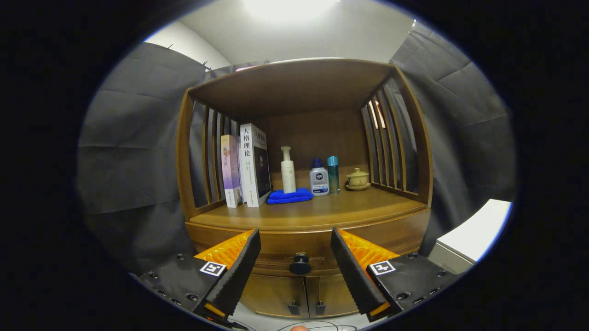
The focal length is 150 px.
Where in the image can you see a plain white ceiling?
[298, 31]

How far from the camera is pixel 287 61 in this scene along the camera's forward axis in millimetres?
247

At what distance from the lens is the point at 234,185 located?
15.79 inches

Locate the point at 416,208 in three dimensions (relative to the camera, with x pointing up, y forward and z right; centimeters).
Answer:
(-8.5, 22.6, 23.6)

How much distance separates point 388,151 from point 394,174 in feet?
0.296

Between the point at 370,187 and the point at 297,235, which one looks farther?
the point at 370,187

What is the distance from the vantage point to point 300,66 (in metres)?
0.266

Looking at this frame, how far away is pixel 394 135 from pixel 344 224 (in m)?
0.322

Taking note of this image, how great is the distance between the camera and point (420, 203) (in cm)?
23.7

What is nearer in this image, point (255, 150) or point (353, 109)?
point (255, 150)

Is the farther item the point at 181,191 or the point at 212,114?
the point at 212,114

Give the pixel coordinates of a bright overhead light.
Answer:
[290,6]

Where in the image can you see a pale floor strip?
[258, 317]

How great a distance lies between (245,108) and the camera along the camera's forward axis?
0.466 metres

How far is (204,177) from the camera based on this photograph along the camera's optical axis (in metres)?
0.365

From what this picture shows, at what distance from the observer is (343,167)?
1.856 feet

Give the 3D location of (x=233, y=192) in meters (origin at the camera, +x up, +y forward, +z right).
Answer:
(-0.069, 0.394, -0.182)

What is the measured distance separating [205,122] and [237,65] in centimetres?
158.0

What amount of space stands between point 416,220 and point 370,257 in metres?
0.226

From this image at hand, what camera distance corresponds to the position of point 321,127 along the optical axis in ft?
1.879
